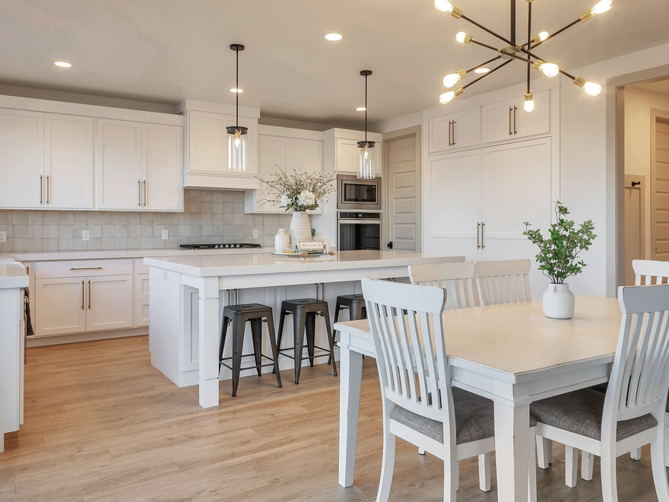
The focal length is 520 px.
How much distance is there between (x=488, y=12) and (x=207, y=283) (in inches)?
95.4

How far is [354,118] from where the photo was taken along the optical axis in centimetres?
652

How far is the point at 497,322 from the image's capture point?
212 centimetres

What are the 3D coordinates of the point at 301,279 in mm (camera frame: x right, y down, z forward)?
(-221, 192, 3506)

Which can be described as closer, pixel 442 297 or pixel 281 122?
pixel 442 297

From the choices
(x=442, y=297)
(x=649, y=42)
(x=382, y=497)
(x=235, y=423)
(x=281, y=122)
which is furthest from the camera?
(x=281, y=122)

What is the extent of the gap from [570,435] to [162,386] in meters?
2.71

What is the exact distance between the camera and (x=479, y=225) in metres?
5.26

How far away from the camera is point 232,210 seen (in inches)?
247

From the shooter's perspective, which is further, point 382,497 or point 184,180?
point 184,180

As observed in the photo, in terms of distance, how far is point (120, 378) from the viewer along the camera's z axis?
3.77 m

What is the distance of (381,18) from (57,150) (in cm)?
338

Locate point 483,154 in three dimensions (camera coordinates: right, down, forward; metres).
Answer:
(1.50, -0.97, 5.20)

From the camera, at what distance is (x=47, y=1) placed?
3.18 meters

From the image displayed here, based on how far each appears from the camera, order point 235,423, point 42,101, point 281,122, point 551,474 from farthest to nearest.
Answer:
1. point 281,122
2. point 42,101
3. point 235,423
4. point 551,474

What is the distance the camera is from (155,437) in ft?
8.85

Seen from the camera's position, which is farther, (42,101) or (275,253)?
(42,101)

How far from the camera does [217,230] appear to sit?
619 centimetres

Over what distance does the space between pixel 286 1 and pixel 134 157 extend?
2846mm

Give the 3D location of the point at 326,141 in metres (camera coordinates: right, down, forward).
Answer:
(-0.10, -1.34, 6.43)

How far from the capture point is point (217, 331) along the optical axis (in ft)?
10.4

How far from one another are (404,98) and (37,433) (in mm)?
4337

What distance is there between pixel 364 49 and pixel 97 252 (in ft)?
10.2
